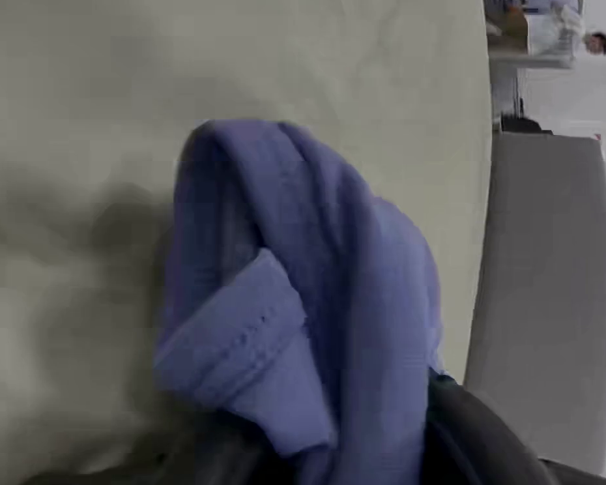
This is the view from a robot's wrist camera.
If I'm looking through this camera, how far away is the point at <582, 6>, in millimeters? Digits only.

4638

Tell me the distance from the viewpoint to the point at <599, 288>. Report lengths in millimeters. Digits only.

966

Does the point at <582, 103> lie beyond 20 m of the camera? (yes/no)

no

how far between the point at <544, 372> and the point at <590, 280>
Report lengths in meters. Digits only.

0.353

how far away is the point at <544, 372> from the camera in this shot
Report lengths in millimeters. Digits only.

945

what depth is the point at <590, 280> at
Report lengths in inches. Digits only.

38.6

